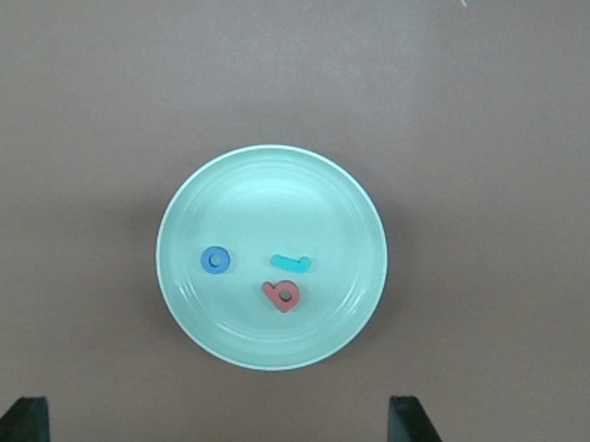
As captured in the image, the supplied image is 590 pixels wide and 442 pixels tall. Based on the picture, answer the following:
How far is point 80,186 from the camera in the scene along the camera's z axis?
505mm

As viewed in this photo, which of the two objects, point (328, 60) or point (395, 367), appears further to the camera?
point (395, 367)

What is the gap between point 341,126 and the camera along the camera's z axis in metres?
0.502

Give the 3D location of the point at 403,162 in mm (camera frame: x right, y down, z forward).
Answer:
(95, -52, 509)

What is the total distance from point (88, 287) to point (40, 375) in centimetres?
10.0

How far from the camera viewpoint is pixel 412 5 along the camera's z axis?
485mm

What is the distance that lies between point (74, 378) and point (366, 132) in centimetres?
35.4

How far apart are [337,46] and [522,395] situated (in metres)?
0.358

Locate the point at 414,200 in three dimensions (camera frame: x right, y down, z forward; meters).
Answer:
(0.104, -0.018, 0.515)

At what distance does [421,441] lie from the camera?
5.06 inches

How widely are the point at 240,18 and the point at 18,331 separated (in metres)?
0.353

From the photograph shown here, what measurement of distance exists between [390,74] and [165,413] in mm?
372

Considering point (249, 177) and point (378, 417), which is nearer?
point (249, 177)

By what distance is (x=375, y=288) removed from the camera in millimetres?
502

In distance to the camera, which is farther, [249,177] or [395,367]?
[395,367]

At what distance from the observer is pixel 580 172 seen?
1.686 ft

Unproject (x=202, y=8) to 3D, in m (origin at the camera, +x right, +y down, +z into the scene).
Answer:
(-0.080, -0.183, 0.481)

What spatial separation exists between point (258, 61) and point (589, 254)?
1.109ft

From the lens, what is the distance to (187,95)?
494 mm

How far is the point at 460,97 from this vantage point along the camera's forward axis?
500mm

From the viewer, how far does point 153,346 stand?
1.746 feet
